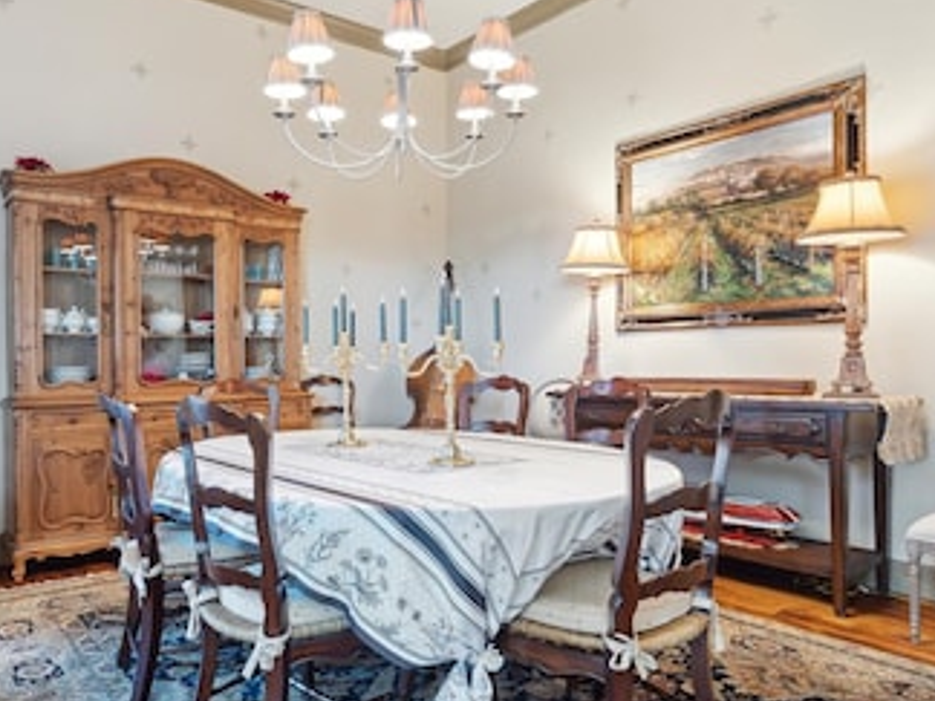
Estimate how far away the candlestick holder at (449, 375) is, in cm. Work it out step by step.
Edge pixels: (451, 325), (450, 469)
Actual size ≈ 38.7 cm
Apparent size = √((451 − 450)² + (469 − 325)²) = 144 px
Focal length ≈ 780 px
Depth = focal length × actual size ÷ apparent size = 780 × 38.7 ÷ 144 = 209.6 cm
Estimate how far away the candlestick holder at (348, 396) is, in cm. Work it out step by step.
Edge pixels: (346, 330), (350, 448)
Actual size ≈ 37.4 cm
Apparent size = √((350 − 346)² + (448 − 330)²) = 118 px
Depth = focal length × actual size ÷ apparent size = 780 × 37.4 ÷ 118 = 247.2 cm
